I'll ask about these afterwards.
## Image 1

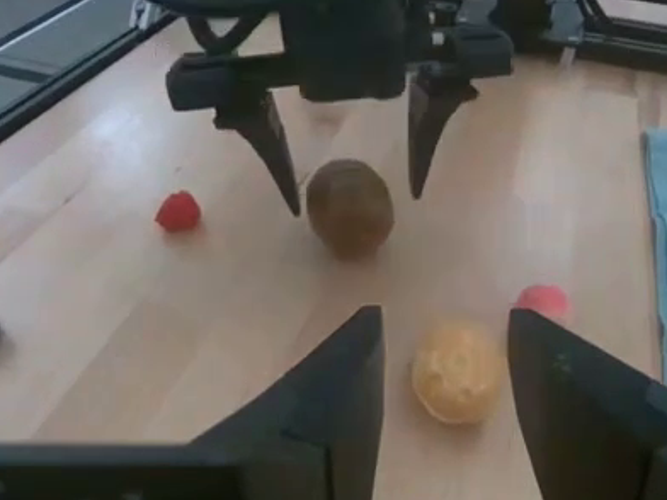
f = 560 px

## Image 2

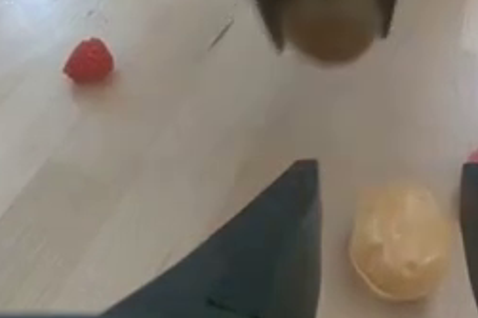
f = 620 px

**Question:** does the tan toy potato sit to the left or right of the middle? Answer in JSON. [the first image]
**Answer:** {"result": "right"}

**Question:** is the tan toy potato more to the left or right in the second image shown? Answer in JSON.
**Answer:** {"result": "right"}

